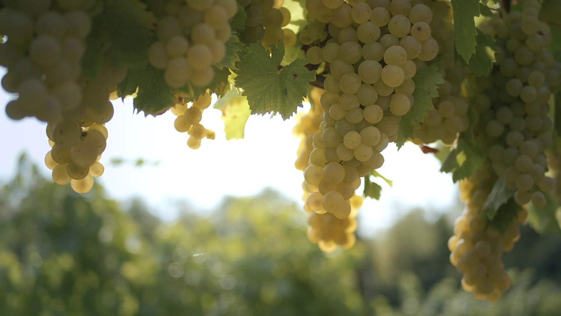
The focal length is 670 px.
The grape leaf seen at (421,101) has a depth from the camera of 42.4 centimetres.
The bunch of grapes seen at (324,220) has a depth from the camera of 54.1 centimetres.
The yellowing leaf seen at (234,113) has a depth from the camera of 55.6 centimetres.
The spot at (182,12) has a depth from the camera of 34.5 centimetres.
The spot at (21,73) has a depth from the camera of 32.6 centimetres.
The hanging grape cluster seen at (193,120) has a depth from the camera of 44.2 centimetres.
